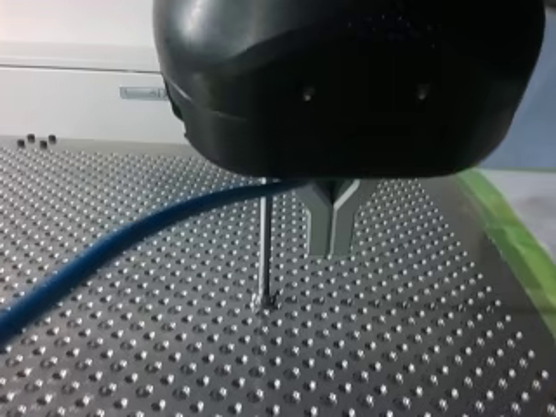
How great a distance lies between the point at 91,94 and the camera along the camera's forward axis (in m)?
1.174

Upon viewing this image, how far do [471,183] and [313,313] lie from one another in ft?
1.199

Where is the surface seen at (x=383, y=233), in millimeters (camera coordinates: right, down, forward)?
(98, 24, 491)

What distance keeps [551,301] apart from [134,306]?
0.303 metres

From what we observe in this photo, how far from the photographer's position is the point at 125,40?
1.359 m

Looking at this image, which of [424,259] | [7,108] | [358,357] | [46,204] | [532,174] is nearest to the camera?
[358,357]

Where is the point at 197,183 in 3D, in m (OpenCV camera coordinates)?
(-0.091, -0.028, 0.600)

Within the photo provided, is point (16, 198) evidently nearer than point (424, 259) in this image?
No

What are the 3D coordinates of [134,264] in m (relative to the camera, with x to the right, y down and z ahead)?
(-0.113, 0.045, 0.417)

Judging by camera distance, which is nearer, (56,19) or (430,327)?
(430,327)

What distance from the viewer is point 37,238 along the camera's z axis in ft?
1.483

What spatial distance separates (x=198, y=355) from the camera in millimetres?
316

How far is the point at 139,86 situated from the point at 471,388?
1029 mm

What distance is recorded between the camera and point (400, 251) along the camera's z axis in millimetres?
458

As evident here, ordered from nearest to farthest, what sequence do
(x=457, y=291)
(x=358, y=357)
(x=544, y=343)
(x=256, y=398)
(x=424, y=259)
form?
(x=256, y=398), (x=358, y=357), (x=544, y=343), (x=457, y=291), (x=424, y=259)

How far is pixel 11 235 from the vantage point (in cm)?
45.7

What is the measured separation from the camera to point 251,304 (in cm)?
37.0

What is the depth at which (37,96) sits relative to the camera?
1.175m

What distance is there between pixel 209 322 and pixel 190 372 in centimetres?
4.9

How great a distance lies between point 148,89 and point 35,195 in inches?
26.36

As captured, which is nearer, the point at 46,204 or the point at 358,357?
the point at 358,357

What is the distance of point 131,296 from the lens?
0.374 m

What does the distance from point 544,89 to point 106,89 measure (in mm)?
883
